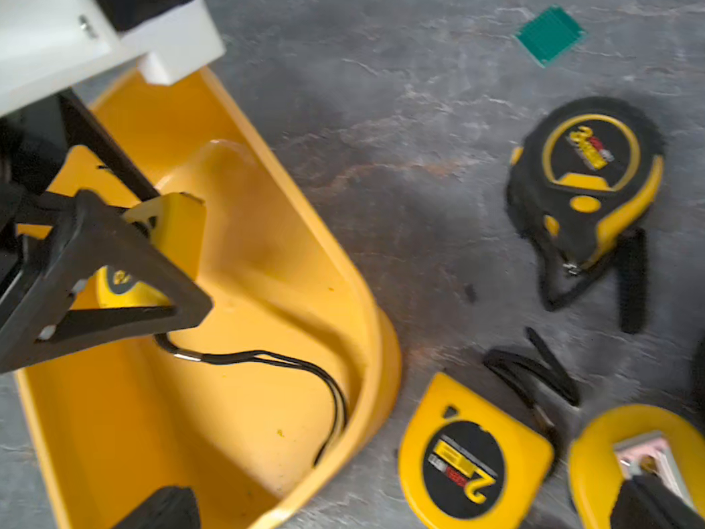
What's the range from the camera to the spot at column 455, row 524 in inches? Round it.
7
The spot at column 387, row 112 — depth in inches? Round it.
11
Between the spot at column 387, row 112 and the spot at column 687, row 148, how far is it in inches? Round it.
7
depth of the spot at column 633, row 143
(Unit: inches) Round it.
7
